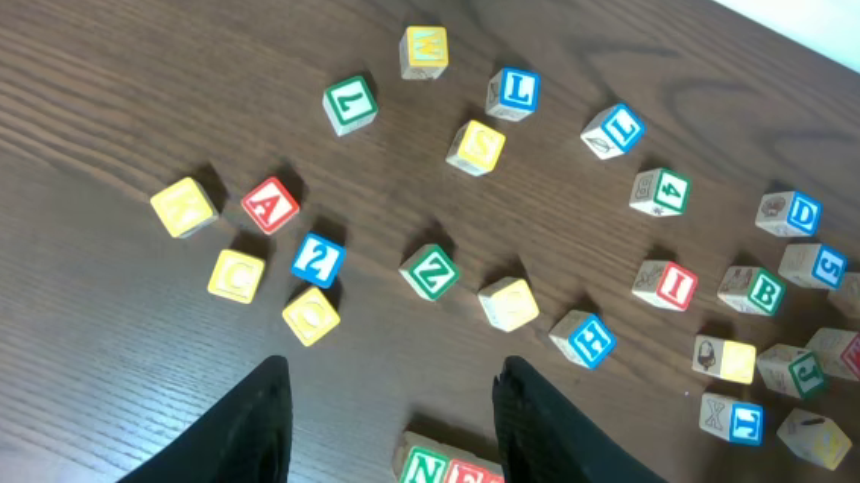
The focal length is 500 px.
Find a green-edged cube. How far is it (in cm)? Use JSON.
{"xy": [350, 105], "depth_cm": 35.2}
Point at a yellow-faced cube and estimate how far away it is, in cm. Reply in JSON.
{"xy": [310, 315], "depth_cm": 33.6}
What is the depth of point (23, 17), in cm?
34.6
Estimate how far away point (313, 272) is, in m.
0.338
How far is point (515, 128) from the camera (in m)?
0.407
